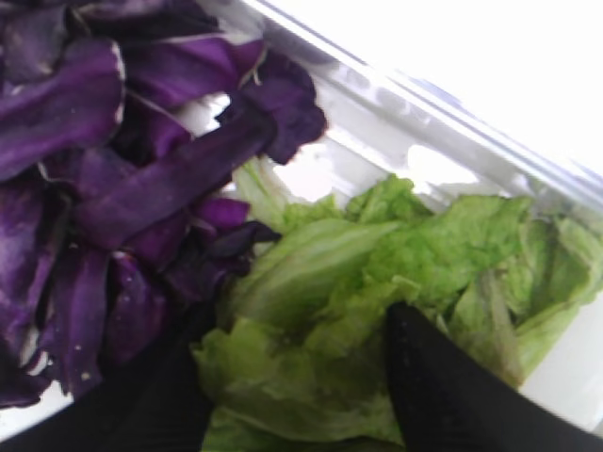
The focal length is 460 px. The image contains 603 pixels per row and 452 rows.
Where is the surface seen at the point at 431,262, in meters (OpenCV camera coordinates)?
(0.030, 0.012, 0.108)

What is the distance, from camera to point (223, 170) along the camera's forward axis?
12.0cm

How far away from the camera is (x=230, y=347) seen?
0.10 metres

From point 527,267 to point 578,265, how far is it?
0.01 meters

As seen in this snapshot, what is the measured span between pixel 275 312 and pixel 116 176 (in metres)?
0.05

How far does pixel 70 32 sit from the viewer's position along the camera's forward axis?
0.10 m

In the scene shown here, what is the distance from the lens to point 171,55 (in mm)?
114

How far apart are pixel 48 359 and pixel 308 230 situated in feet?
0.28

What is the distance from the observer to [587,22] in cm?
11.3

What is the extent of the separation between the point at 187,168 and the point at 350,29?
5.5 centimetres

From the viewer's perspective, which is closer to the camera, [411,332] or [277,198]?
[411,332]

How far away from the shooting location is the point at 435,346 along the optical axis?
0.306 feet

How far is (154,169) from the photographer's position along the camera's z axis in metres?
0.12

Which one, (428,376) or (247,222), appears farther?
(247,222)

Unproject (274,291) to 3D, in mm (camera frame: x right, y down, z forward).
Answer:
(-7, 19, 109)

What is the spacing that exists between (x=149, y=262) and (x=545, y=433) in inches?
3.81

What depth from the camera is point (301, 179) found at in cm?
12.8

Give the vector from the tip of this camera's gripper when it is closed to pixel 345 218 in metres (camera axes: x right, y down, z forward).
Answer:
(0.011, -0.031, 0.003)

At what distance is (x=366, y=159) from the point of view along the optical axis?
125 mm

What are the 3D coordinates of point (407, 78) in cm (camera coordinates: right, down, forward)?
(2.7, -3.4, 11.8)

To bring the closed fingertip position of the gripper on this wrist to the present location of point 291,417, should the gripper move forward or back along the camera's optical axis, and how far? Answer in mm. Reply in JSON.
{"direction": "back", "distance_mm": 19}

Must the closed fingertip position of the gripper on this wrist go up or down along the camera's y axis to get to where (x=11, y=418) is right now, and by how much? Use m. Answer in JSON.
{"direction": "down", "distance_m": 0.039}

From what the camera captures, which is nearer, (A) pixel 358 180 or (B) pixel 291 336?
(B) pixel 291 336

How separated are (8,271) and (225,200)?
0.172ft

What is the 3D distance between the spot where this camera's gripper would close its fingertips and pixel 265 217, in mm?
33
